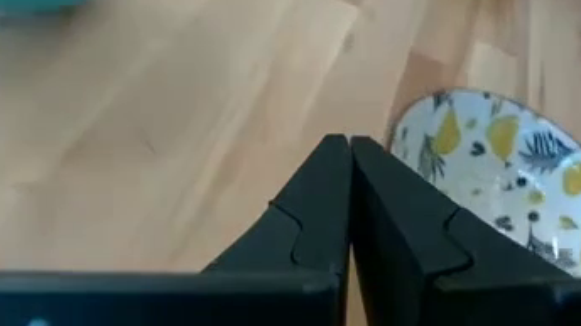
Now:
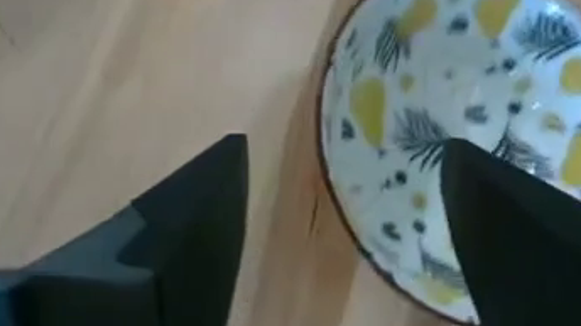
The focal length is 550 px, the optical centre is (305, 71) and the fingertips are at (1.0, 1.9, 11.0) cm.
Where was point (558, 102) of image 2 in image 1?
[565, 204]
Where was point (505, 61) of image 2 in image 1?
[518, 178]
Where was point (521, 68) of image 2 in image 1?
[531, 182]
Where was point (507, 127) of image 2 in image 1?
[530, 233]
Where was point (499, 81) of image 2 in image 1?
[516, 195]
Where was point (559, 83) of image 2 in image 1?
[563, 189]
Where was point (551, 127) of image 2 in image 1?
[566, 228]
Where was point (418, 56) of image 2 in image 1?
[450, 175]
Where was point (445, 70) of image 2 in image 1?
[473, 187]
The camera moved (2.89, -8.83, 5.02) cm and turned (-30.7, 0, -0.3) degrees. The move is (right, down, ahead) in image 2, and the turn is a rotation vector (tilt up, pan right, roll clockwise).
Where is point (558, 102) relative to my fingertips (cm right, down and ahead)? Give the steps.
Match in image 1: (565, 204)
Lens distortion: small
Without the rotation = (565, 204) rotated by (30.7, 0, 0.3) degrees = (569, -97)
Shift in y = -97 - 102 = -199 px
Pixels from centre = -97 - 71 = -168 px
Depth = (focal length * move down - pixels from centre * move ahead) / shift = (550 * (-8.83) - (-168) * 5.02) / (-199) = (-4856.5 - (-843.36)) / (-199) = -4013.14 / (-199) = 20.2 cm
Right of the camera = (x - centre x) * depth / focal length = (558 - 305) * 20.2 / 550 = 9.3 cm
Down from the camera = (y - centre y) * depth / focal length = (102 - 71) * 20.2 / 550 = 1.1 cm
Offset = (right, down, depth) - fingertips = (9.3, 1.1, 20.2) - (1.0, 1.9, 11.0) = (8.3, -0.8, 9.2) cm
Between the fingers? no
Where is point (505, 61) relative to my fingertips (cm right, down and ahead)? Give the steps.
Match in image 1: (518, 178)
Lens distortion: small
Without the rotation = (518, 178) rotated by (30.7, 0, 0.3) degrees = (527, -125)
Shift in y = -125 - 61 = -186 px
Pixels from centre = -125 - 71 = -196 px
Depth = (focal length * move down - pixels from centre * move ahead) / shift = (550 * (-8.83) - (-196) * 5.02) / (-186) = (-4856.5 - (-983.92)) / (-186) = -3872.58 / (-186) = 20.8 cm
Right of the camera = (x - centre x) * depth / focal length = (505 - 305) * 20.8 / 550 = 7.6 cm
Down from the camera = (y - centre y) * depth / focal length = (61 - 71) * 20.8 / 550 = -0.4 cm
Offset = (right, down, depth) - fingertips = (7.6, -0.4, 20.8) - (1.0, 1.9, 11.0) = (6.6, -2.3, 9.8) cm
Between the fingers? no
